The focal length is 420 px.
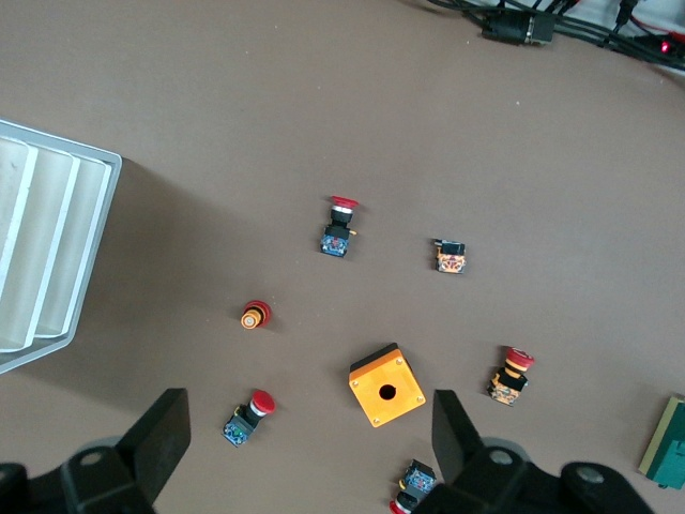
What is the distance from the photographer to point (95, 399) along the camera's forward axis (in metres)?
0.61

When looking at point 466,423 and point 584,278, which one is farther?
point 584,278

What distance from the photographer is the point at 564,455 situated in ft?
1.99

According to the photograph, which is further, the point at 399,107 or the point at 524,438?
the point at 524,438

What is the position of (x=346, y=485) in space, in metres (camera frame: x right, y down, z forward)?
(0.001, 0.335, 0.618)

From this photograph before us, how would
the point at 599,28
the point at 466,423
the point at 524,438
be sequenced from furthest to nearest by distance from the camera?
the point at 524,438 → the point at 599,28 → the point at 466,423

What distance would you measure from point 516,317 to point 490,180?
7.76 inches

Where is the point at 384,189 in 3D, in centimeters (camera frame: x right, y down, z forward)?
(5.4, -10.1, 57.4)

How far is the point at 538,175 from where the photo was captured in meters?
0.57

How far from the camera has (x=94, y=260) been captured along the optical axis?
591mm

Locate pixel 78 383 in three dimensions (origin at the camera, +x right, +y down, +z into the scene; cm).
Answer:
(-39.6, 18.1, 61.0)

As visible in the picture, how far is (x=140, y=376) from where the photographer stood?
1.992 ft

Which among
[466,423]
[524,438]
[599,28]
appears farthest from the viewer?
[524,438]

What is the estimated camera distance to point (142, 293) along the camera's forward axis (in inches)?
23.42

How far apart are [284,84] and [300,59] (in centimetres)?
3.9

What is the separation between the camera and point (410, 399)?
0.54 m

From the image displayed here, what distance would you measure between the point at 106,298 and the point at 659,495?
86.2 cm

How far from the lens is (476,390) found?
600 millimetres

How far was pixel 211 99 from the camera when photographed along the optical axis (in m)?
0.57

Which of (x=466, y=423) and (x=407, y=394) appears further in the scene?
(x=407, y=394)

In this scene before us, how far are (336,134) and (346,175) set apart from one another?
5.7cm

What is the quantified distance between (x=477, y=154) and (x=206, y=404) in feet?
1.73

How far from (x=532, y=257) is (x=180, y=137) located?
51.9cm
